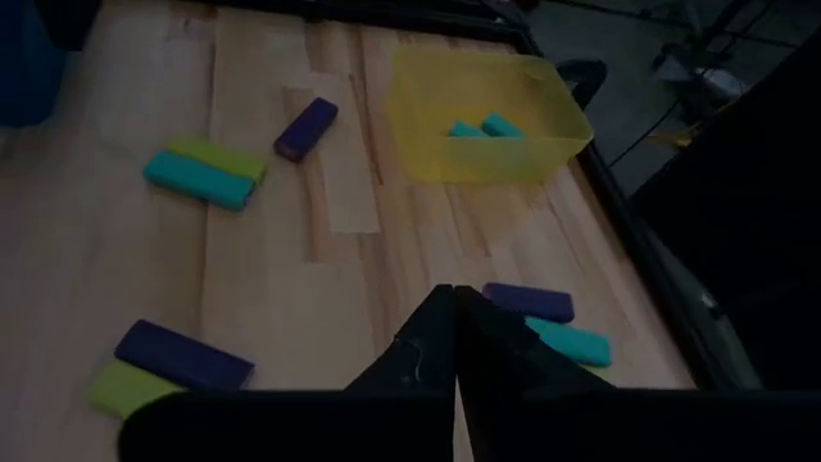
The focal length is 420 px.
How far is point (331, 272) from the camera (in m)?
0.320
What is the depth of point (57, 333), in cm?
24.8
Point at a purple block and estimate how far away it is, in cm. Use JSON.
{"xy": [295, 143], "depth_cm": 36.4}
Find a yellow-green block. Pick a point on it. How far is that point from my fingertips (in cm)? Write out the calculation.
Where the fingertips would meet: at (454, 305), depth ≈ 10.9 cm
Yellow-green block: at (244, 166), depth ≈ 33.3 cm
Ahead = object depth - fingertip depth = 33.3 - 10.9 = 22.4 cm
Right of the fingertips ≈ -14.6 cm
Down from the fingertips ≈ -7.3 cm
Distance = √(ahead² + right² + down²) = √(22.4² + (-14.6)² + (-7.3)²) = 27.7 cm
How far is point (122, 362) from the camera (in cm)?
23.7
